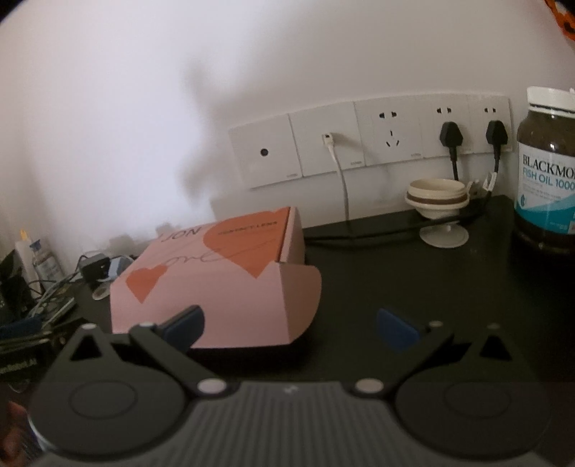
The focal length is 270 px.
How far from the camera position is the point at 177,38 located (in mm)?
268

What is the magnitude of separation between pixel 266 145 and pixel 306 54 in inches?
5.32

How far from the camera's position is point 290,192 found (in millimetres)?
361

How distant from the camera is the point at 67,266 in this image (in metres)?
0.48

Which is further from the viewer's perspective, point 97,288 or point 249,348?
point 97,288

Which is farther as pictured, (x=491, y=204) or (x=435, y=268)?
(x=491, y=204)

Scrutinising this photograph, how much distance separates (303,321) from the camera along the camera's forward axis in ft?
0.60

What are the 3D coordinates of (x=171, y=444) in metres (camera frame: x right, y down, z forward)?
(-0.022, 0.036, 0.035)

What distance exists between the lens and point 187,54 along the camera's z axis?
281 mm

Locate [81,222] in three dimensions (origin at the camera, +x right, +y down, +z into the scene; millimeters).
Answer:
(-432, -47, 424)

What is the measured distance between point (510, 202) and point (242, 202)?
40.0cm

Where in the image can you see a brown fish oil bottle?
(546, 172)

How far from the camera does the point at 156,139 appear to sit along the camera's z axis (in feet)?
1.12

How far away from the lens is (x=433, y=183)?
315 mm

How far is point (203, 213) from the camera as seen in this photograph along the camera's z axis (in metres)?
0.39

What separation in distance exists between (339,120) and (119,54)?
1.208ft

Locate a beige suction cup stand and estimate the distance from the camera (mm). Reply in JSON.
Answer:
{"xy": [438, 212], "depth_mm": 279}

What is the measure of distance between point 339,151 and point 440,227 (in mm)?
160

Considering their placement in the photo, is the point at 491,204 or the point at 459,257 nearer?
the point at 459,257
